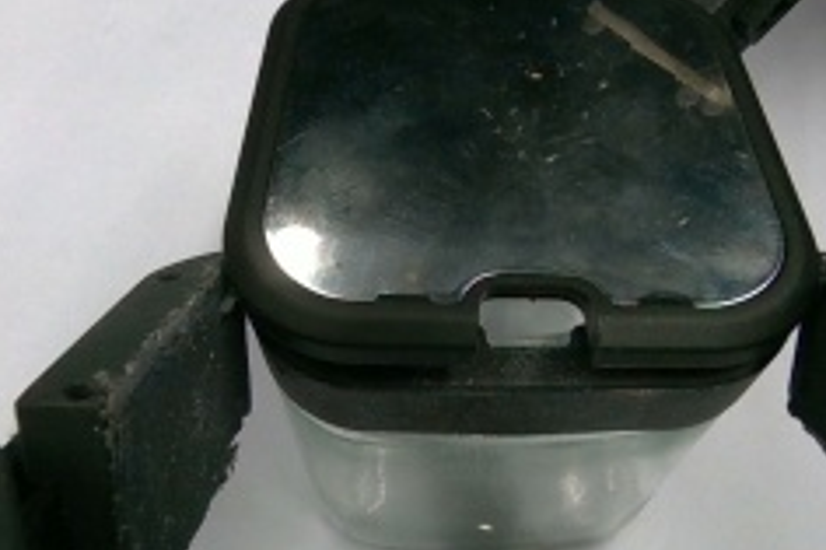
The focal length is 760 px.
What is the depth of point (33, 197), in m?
0.21
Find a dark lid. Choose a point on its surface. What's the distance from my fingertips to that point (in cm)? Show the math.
Where the fingertips would meet: at (524, 292), depth ≈ 11.2 cm
Dark lid: at (509, 145), depth ≈ 8.9 cm
Forward = object depth − fingertip depth = 8.9 − 11.2 = -2.3 cm
Right of the fingertips ≈ -0.4 cm
Down from the fingertips ≈ -1.9 cm
Straight-line distance = √(forward² + right² + down²) = √((-2.3)² + (-0.4)² + (-1.9)²) = 3.0 cm
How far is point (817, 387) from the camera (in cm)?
9.3
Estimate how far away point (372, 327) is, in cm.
7.4
